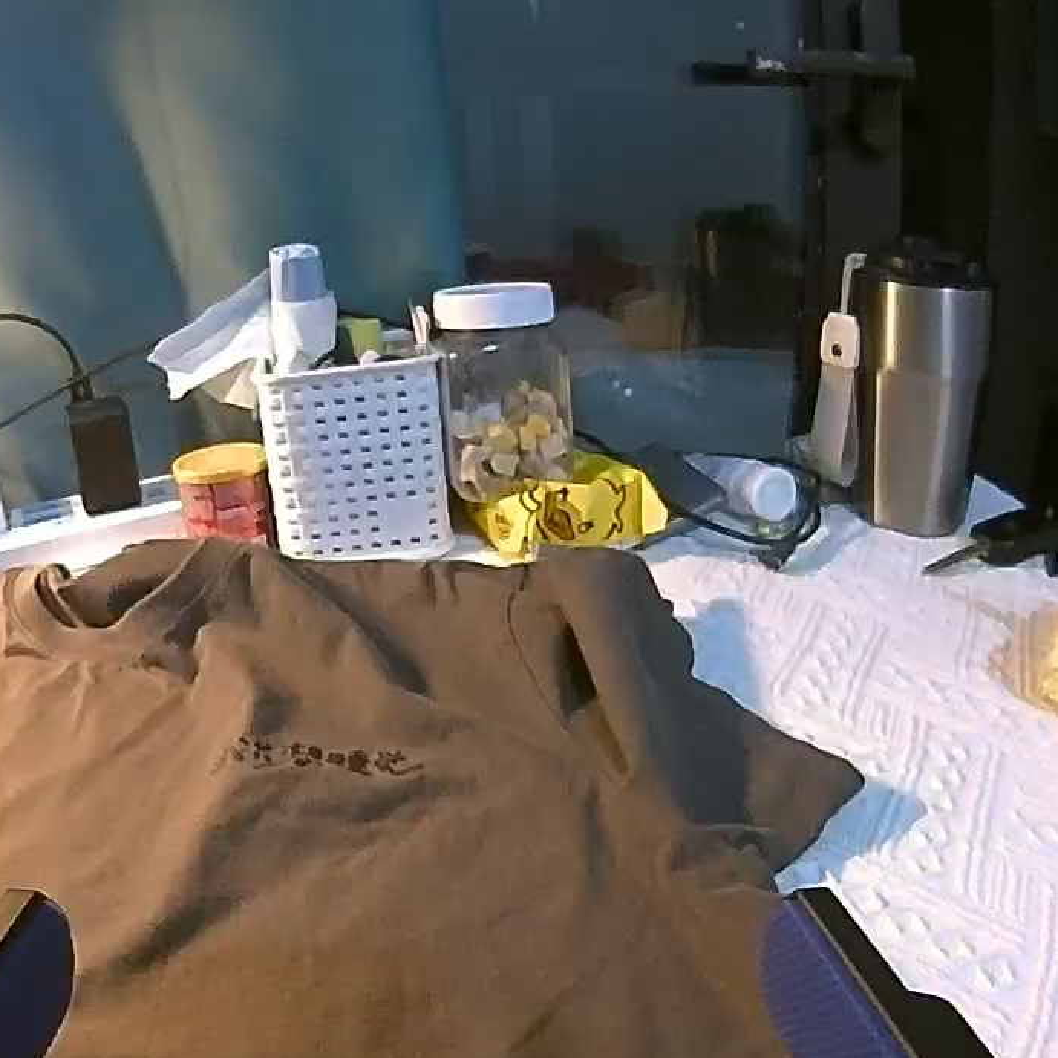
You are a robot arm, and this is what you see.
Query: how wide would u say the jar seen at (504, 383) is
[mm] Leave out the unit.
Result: 66
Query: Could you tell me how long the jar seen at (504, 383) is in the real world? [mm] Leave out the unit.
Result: 111
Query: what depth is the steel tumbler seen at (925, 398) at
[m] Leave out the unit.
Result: 0.459
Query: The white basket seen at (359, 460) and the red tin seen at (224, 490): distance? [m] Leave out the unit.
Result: 0.079
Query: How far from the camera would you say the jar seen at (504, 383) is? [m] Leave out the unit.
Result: 0.484
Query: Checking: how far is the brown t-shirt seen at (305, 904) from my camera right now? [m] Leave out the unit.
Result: 0.285
